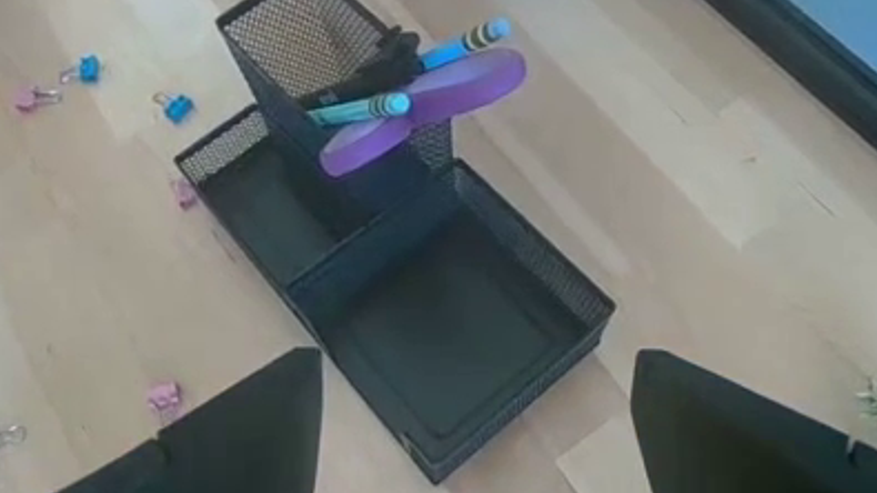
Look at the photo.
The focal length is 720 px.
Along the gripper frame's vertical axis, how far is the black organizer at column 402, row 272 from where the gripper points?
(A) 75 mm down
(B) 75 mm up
A

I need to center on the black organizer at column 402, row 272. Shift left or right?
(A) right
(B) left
B

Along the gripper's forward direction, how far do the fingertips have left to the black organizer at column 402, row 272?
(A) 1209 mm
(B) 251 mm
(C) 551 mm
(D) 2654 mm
B

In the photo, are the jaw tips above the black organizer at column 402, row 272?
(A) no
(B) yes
A

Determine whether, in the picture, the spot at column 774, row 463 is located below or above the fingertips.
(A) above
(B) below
B

